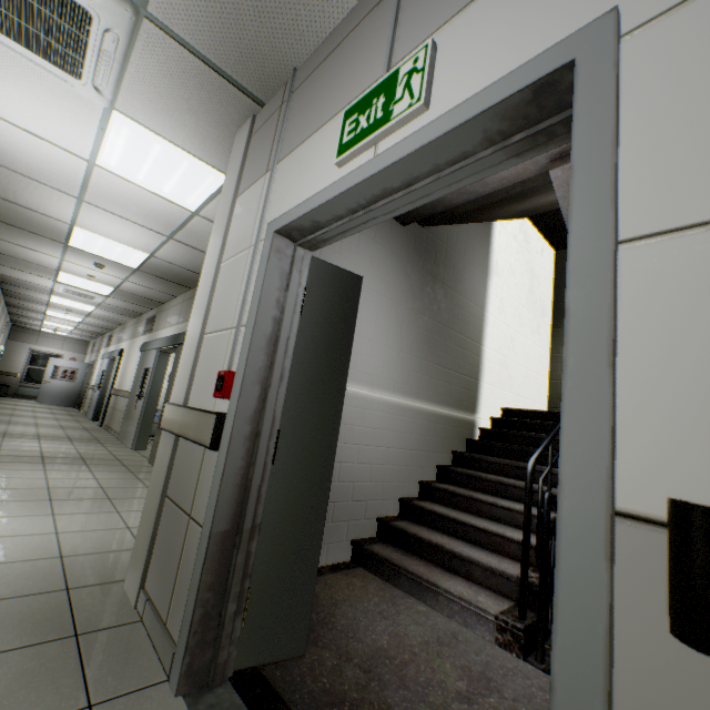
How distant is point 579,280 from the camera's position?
705mm

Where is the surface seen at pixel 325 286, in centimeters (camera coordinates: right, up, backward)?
(-17, 39, -205)

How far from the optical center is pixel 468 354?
469cm

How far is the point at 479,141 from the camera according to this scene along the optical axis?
43.1 inches

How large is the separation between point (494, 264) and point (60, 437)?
9.03 meters

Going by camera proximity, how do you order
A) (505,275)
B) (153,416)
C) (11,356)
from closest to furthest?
(505,275)
(153,416)
(11,356)

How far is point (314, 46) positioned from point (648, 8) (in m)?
1.89

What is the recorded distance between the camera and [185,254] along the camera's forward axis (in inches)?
211

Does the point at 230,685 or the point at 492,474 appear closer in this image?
the point at 230,685

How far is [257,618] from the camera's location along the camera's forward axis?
1.70 meters

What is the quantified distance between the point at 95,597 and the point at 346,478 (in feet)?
6.03

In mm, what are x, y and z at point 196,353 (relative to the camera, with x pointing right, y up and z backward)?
(-1012, 11, -2271)

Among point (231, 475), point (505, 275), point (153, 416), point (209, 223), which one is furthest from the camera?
point (153, 416)

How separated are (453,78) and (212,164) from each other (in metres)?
2.76

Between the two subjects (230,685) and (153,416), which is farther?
(153,416)

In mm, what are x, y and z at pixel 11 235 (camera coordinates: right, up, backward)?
(-5474, 1901, -5660)

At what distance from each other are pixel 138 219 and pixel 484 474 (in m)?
5.11

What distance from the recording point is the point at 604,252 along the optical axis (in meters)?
0.68

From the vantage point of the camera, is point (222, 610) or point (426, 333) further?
point (426, 333)

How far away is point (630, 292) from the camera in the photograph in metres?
0.66

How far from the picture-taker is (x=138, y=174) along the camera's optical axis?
3.55 meters

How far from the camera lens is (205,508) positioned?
1.71 m

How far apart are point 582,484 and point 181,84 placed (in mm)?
3213
